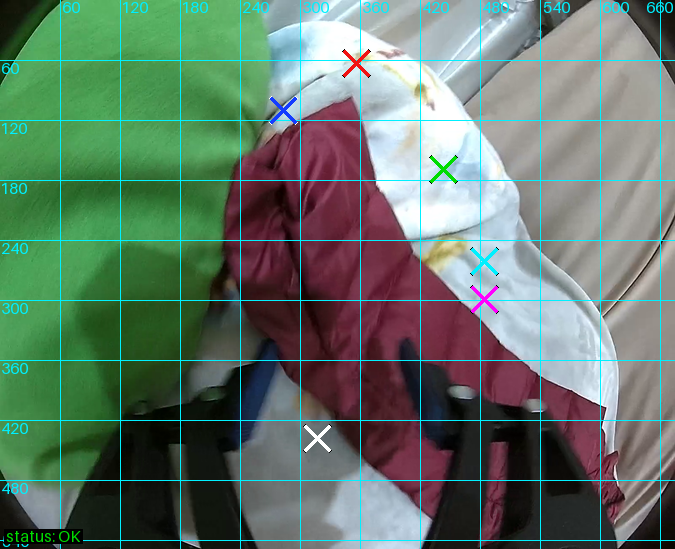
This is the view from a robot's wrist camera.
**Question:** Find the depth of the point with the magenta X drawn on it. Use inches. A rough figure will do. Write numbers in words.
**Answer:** Nine inches

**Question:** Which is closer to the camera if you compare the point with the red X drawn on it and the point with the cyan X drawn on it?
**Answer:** The point with the red X drawn on it

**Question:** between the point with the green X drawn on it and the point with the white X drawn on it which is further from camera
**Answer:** The point with the green X drawn on it

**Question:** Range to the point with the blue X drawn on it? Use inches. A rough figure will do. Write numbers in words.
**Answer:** Five inches

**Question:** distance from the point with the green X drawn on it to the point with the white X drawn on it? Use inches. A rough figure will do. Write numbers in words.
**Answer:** Nine inches

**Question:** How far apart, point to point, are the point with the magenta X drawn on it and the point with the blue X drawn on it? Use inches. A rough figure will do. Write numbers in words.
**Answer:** Nine inches

